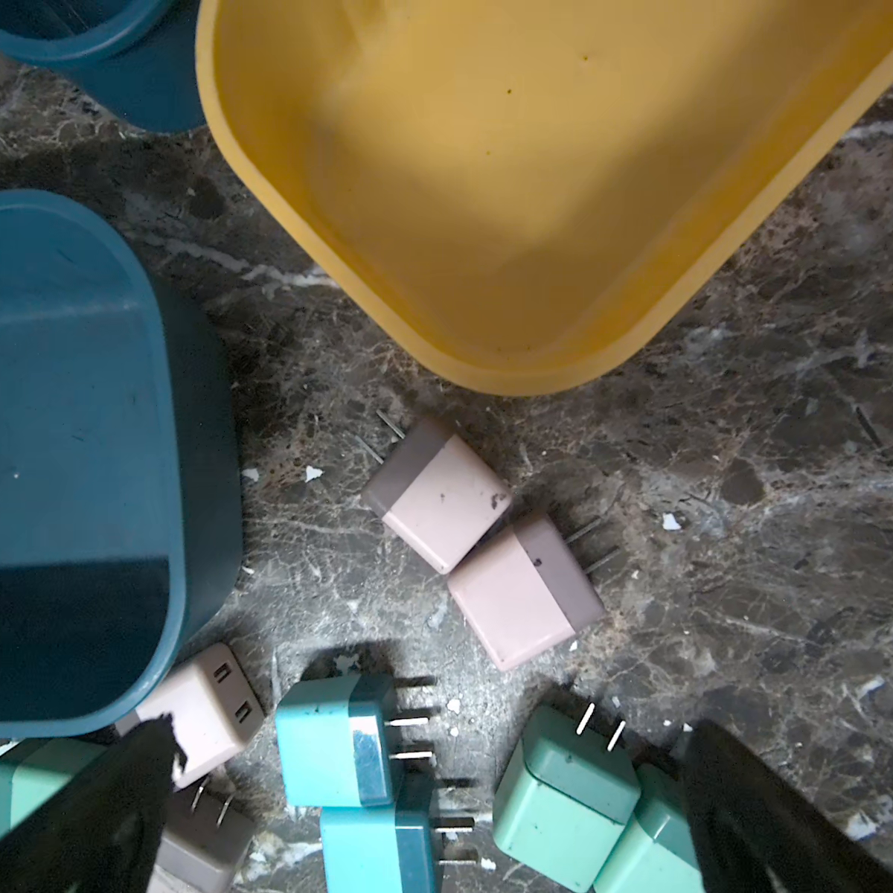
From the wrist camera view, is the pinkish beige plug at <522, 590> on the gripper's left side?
nope
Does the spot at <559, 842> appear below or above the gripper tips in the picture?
below
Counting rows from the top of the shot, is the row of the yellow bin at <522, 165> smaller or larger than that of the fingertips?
smaller
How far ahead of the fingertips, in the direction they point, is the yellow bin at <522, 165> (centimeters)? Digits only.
16.5
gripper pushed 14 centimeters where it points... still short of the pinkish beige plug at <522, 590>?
nope
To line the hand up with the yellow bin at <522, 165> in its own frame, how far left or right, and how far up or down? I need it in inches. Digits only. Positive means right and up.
1.5, 3.7
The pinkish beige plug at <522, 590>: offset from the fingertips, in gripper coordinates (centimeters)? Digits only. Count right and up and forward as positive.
3.5, -3.5, 8.0
